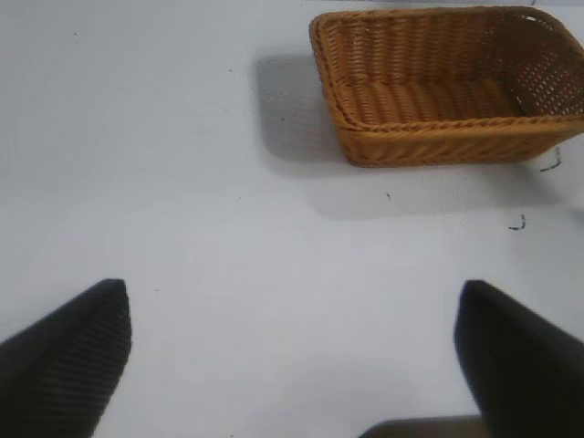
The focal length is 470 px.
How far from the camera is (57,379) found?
9.0cm

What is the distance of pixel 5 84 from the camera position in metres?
0.47

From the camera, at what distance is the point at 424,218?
0.41 metres

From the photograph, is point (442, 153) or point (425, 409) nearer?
point (425, 409)

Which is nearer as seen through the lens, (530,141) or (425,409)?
(425,409)

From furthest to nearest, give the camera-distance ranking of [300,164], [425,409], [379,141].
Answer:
[300,164] → [379,141] → [425,409]

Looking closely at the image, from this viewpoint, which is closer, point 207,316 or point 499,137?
point 207,316

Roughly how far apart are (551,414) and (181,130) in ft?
1.36

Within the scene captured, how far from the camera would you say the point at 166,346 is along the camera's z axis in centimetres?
33.0

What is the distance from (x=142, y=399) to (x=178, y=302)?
0.225ft

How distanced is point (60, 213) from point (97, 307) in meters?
0.32

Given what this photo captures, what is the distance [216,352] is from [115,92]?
0.949 ft

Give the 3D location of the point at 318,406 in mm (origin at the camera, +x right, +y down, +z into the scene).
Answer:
(13, 132, 313)

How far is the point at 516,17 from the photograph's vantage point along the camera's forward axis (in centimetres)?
47.3

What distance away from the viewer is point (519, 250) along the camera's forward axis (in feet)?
1.30

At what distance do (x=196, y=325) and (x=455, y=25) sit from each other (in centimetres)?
37.6

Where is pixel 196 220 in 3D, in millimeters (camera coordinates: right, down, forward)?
(-84, 11, 391)

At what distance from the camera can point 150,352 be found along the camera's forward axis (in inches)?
12.86

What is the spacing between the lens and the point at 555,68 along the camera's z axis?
0.45 meters

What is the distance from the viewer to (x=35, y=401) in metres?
0.08

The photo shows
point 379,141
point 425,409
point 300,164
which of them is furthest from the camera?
point 300,164

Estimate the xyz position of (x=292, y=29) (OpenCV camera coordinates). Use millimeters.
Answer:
(-6, -211, 562)

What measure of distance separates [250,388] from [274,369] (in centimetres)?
2.0
